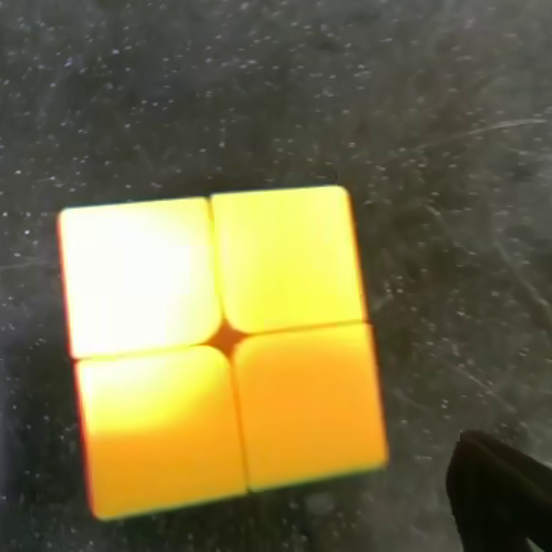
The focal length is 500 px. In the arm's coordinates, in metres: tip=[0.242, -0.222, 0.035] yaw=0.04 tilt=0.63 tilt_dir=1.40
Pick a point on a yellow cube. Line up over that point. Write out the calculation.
Yellow cube: at (223, 351)
Going straight down, the gripper lands at: (213, 435)
Error right in the picture ≈ -0.001 m
Error up in the picture ≈ 0.016 m
Picture right, in the arm's axes = (cos(yaw), sin(yaw)) = (cos(0.04), sin(0.04)) = (0.999, 0.040)
Picture up, in the arm's axes = (-sin(yaw), cos(yaw)) = (-0.040, 0.999)
Move = error right · picture right + error up · picture up = -0.001 · (0.999, 0.040) + 0.016 · (-0.040, 0.999) = (-0.002, 0.016) m
Goal = tip + move = (0.242, -0.222) + (-0.002, 0.016) = (0.240, -0.206) m
Distance to move = √((-0.002)² + 0.016²) = 0.016 m
Lined up already (within 0.02 m)? 0.016 < 0.02, so yes
